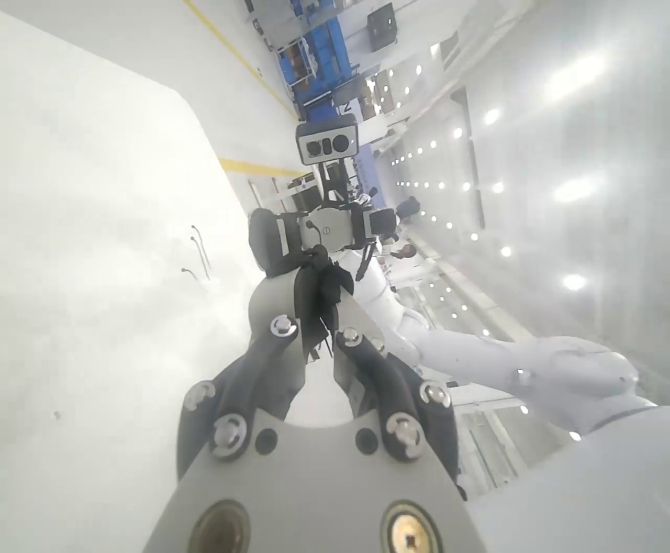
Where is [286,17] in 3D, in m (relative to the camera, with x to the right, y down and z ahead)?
(-0.644, -4.576, 4.146)

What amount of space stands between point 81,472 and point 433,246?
7.284 metres

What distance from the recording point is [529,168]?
12.863ft

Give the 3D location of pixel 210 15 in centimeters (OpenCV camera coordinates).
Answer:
(-118.9, -275.5, 248.6)

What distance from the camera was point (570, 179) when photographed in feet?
11.137

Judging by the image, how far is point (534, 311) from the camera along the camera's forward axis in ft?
14.689

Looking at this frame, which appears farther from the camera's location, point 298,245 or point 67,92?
point 67,92

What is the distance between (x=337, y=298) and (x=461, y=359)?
1.468ft

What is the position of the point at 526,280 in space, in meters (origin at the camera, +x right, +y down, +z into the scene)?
(3.939, 0.110, 4.506)

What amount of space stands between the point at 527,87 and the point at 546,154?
109.2 centimetres

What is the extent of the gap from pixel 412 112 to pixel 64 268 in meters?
7.610

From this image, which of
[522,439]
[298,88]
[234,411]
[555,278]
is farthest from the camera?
[298,88]

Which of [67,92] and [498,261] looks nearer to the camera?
[67,92]

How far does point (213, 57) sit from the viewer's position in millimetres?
2281

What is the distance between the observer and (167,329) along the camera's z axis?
33.7 cm

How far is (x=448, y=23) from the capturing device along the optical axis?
4.693m

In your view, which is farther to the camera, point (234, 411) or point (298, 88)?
point (298, 88)

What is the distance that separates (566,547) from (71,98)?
2.359 feet

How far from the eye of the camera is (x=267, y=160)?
2.824m

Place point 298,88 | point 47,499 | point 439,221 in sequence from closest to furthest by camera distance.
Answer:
point 47,499, point 298,88, point 439,221

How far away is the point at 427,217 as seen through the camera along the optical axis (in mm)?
6650

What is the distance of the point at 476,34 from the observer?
4.039 metres

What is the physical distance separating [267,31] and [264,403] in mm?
6184
